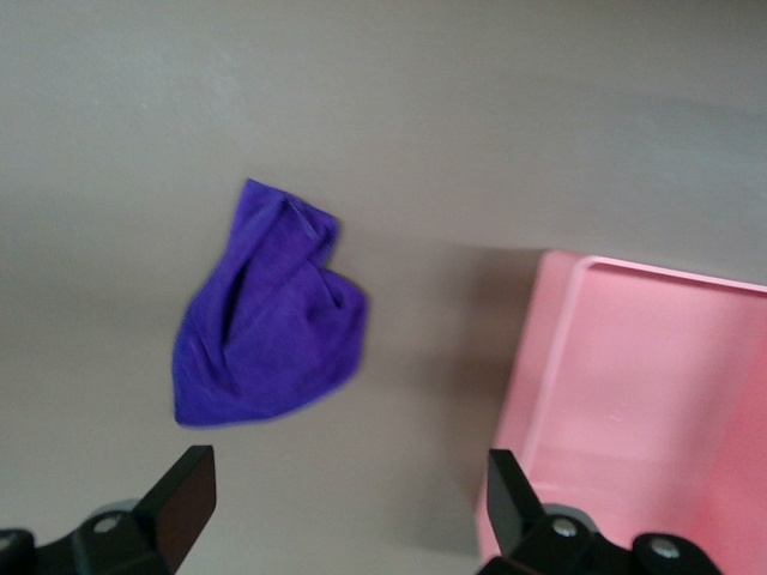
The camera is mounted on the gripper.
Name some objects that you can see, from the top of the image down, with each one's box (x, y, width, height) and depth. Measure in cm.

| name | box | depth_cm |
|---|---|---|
| purple cloth | [173, 181, 194, 245] | 41.6 |
| pink plastic bin | [494, 252, 273, 323] | 45.5 |

